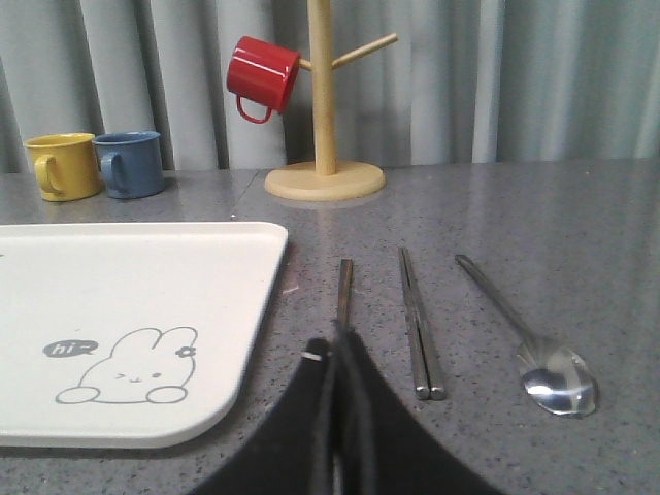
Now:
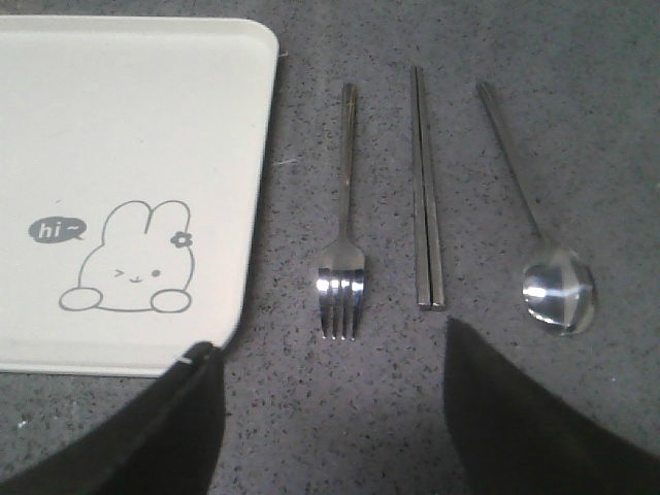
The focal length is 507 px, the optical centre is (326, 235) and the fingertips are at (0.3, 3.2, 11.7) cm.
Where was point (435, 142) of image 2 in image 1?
[423, 289]
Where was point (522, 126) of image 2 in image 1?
[499, 279]
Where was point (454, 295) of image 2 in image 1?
[453, 388]
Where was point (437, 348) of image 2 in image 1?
[440, 429]
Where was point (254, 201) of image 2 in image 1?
[257, 325]
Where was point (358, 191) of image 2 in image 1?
[354, 319]
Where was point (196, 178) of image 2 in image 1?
[207, 313]
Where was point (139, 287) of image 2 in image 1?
[138, 385]
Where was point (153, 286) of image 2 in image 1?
[151, 384]
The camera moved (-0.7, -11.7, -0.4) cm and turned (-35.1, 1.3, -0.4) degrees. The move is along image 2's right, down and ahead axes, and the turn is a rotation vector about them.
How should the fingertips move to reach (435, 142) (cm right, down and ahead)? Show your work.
Same point in image 1: (423, 289)
Lens distortion: small
With the camera's turn undone = (423, 289) rotated by (35.1, -1.3, 0.4) degrees = (424, -45)
Disparity in y = -45 − 142 = -187 px
Pixels from centre = -45 − 235 = -280 px
Depth = (focal length × move down − pixels from centre × move ahead) / disparity = (507 × (-11.7) − (-280) × (-0.4)) / (-187) = (-5931.9 − 112) / (-187) = -6043.9 / (-187) = 32.3 cm
Right of the camera = (x − centre x) × depth / focal length = (435 − 326) × 32.3 / 507 = 6.9 cm
Down from the camera = (y − centre y) × depth / focal length = (142 − 235) × 32.3 / 507 = -5.9 cm
Offset = (right, down, depth) − fingertips = (6.9, -5.9, 32.3) − (0.3, 3.2, 11.7) = (6.6, -9.1, 20.6) cm
Between the fingers? no
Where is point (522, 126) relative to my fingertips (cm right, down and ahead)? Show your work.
Same point in image 1: (499, 279)
Lens distortion: small
With the camera's turn undone = (499, 279) rotated by (35.1, -1.3, 0.4) degrees = (512, -57)
Disparity in y = -57 − 126 = -183 px
Pixels from centre = -57 − 235 = -292 px
Depth = (focal length × move down − pixels from centre × move ahead) / disparity = (507 × (-11.7) − (-292) × (-0.4)) / (-183) = (-5931.9 − 116.8) / (-183) = -6048.7 / (-183) = 33.1 cm
Right of the camera = (x − centre x) × depth / focal length = (522 − 326) × 33.1 / 507 = 12.8 cm
Down from the camera = (y − centre y) × depth / focal length = (126 − 235) × 33.1 / 507 = -7.1 cm
Offset = (right, down, depth) − fingertips = (12.8, -7.1, 33.1) − (0.3, 3.2, 11.7) = (12.5, -10.3, 21.4) cm
Between the fingers? no
